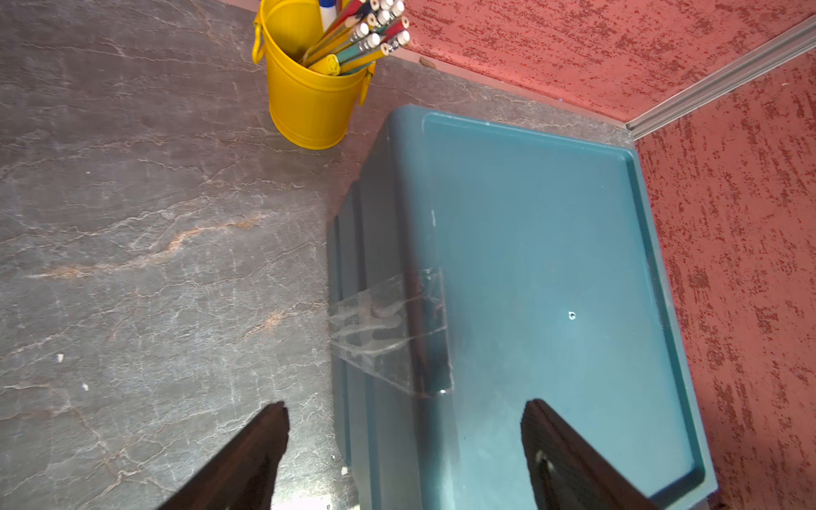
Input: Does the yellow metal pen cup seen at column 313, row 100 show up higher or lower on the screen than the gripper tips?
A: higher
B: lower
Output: A
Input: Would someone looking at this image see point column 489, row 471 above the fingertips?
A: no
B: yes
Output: A
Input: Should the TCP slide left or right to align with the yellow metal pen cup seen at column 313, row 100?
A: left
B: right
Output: A
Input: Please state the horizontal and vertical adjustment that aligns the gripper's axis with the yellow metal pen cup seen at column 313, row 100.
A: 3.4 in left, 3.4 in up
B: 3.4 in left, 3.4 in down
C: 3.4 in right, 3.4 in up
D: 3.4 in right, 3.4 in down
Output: A
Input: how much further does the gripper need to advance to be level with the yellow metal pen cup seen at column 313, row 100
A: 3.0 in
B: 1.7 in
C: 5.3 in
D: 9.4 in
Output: D
